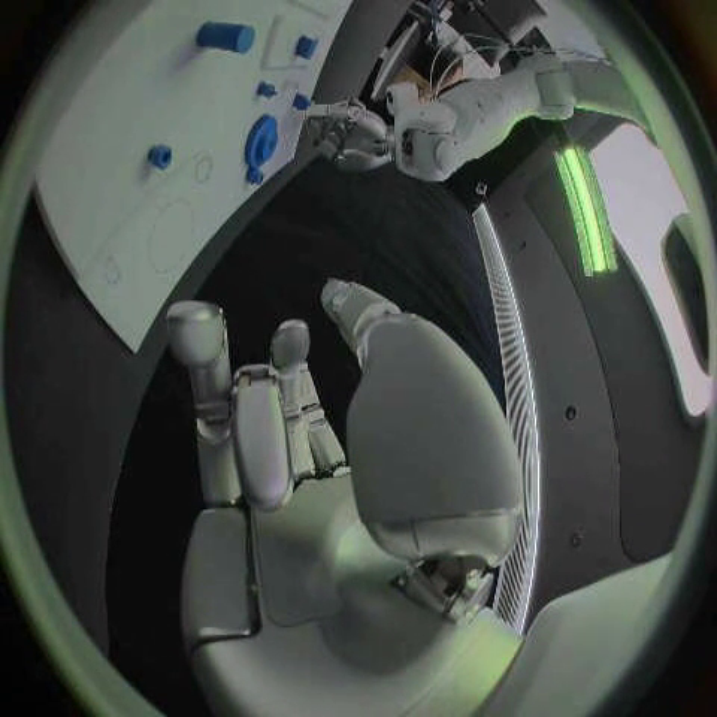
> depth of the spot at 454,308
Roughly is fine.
Depth: 1.18 metres.
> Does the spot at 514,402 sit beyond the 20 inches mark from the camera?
Yes
